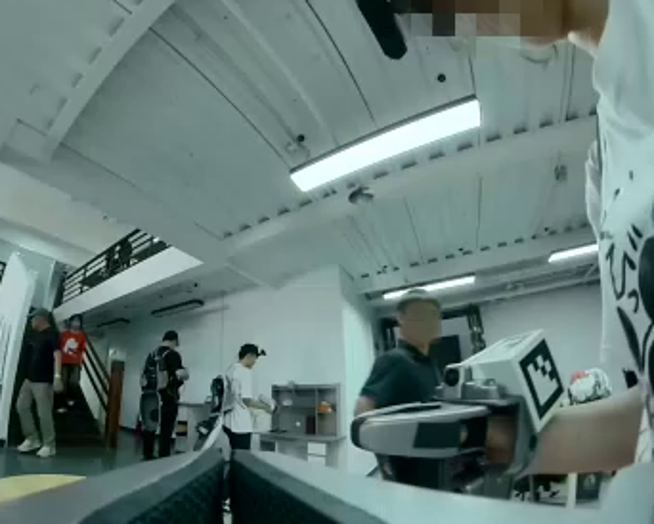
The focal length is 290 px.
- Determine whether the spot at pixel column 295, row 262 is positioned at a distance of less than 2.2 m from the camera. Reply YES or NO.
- NO
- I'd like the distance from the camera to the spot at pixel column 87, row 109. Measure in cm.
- roughly 145.8 cm
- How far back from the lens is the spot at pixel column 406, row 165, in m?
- roughly 2.561 m
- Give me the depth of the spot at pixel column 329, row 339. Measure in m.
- roughly 3.557 m
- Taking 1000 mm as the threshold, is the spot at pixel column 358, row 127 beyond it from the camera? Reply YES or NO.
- YES
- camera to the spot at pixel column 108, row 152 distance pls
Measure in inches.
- roughly 71.0 in
